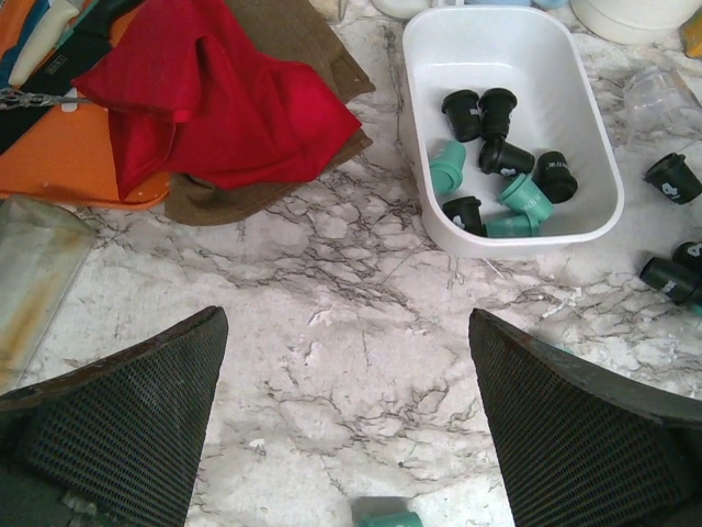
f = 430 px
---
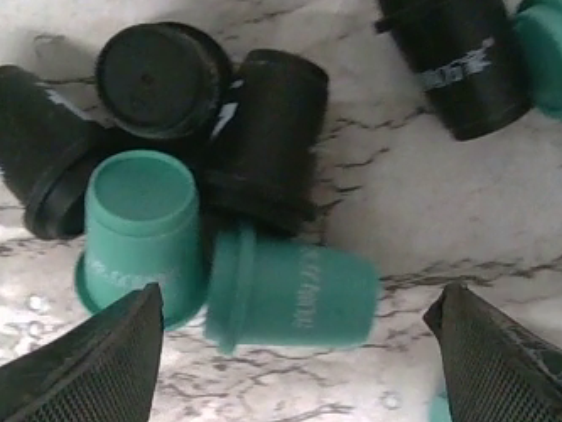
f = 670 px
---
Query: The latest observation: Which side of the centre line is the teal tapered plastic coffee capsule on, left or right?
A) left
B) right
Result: A)
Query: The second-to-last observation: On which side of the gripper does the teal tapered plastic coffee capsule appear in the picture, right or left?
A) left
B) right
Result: B)
